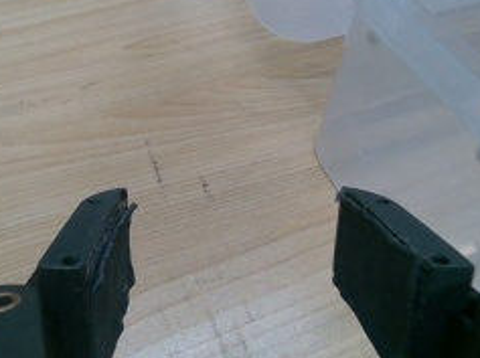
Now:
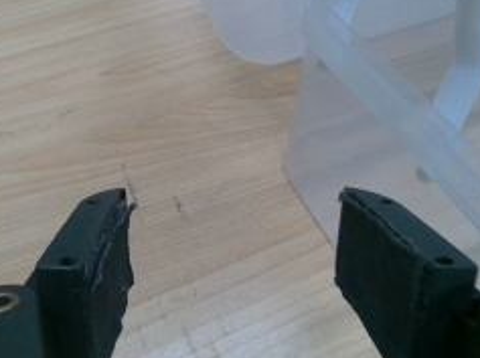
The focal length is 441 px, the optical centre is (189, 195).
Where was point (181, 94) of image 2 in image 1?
[208, 70]
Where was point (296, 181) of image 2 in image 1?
[329, 164]
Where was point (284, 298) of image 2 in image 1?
[314, 285]
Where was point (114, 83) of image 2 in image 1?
[139, 57]
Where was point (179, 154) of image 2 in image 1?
[205, 132]
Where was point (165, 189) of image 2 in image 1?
[190, 167]
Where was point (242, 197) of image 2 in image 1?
[270, 179]
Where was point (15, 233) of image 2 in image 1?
[34, 206]
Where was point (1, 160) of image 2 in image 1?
[20, 131]
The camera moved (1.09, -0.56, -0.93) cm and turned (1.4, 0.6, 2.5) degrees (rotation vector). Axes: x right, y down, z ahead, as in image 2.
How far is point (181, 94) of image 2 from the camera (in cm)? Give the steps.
Same point in image 1: (208, 70)
Lens distortion: small
Without the rotation = (208, 70) rotated by (-1.4, -0.6, -2.5) degrees = (198, 81)
Shift in x = 198 - 181 = 17 px
Pixels from centre = 198 - 189 = 9 px
Depth = (focal length × move right - pixels from centre × move ahead) / shift = (441 × 1.09 - 9 × (-0.93)) / 17 = (480.69 - (-8.37)) / 17 = 489.06 / 17 = 28.8 cm
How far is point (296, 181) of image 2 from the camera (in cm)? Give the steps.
Same point in image 1: (329, 164)
Lens distortion: small
Without the rotation = (329, 164) rotated by (-1.4, -0.6, -2.5) degrees = (322, 169)
Shift in x = 322 - 296 = 26 px
Pixels from centre = 322 - 189 = 133 px
Depth = (focal length × move right - pixels from centre × move ahead) / shift = (441 × 1.09 - 133 × (-0.93)) / 26 = (480.69 - (-123.69)) / 26 = 604.38 / 26 = 23.2 cm
